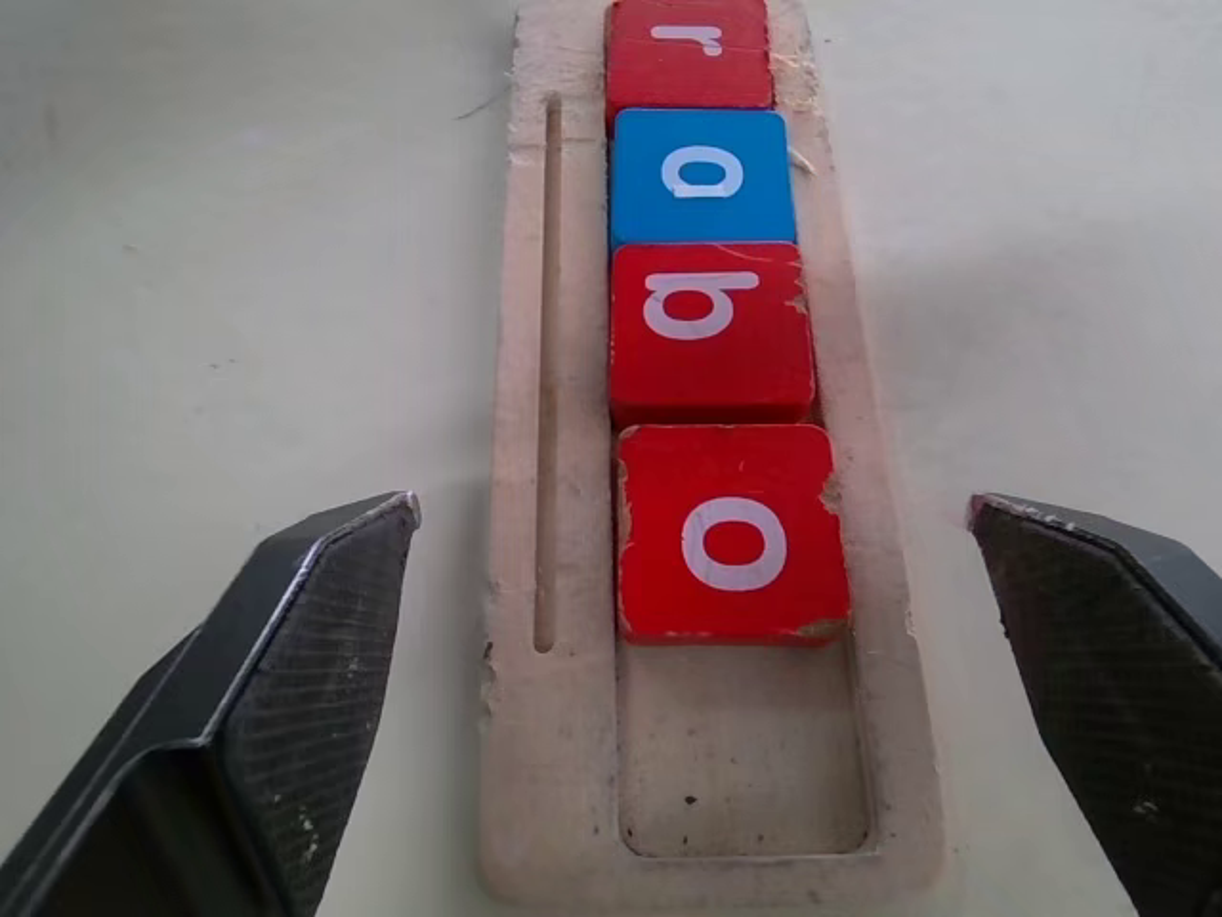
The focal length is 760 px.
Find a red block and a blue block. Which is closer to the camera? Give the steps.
Red block: pixel (732, 554), depth ≈ 10.1 cm
Blue block: pixel (697, 151), depth ≈ 13.2 cm
Comparison: 10.1 < 13.2
Closer: red block
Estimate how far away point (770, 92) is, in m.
0.14
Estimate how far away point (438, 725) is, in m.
0.10
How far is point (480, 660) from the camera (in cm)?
10.7
